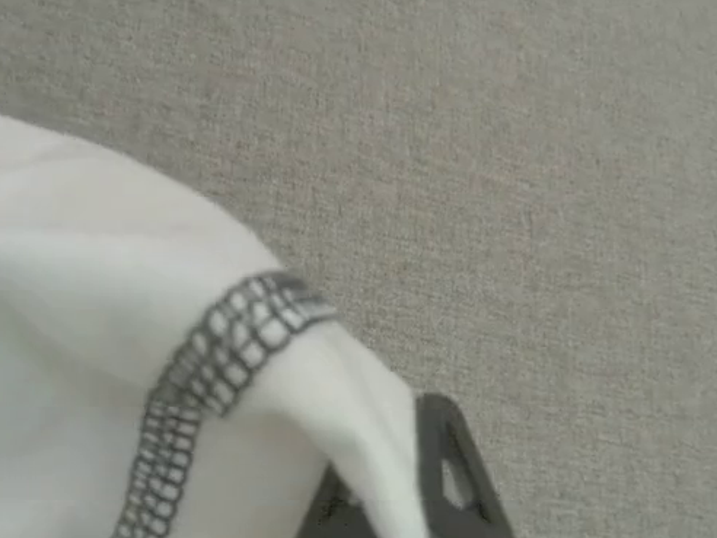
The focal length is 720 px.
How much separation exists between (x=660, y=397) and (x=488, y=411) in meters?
0.06

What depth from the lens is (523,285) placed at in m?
0.21

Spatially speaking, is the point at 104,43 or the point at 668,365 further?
the point at 668,365

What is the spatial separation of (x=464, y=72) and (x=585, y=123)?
45mm

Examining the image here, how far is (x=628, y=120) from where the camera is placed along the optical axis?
0.822 feet

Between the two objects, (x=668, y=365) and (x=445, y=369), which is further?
(x=668, y=365)

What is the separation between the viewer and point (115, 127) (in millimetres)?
183

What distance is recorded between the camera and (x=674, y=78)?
0.27 metres

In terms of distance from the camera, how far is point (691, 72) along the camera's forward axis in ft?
0.90

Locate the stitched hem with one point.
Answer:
[204, 365]

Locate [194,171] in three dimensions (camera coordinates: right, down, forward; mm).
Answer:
(-41, -24, 185)

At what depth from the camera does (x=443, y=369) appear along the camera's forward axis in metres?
0.19

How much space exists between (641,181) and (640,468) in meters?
0.10

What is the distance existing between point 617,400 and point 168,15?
165mm

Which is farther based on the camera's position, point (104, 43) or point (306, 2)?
point (306, 2)

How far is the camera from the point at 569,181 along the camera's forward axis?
22.9cm

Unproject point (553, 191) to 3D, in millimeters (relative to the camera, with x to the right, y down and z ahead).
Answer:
(61, -24, 226)

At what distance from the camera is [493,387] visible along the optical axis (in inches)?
7.53
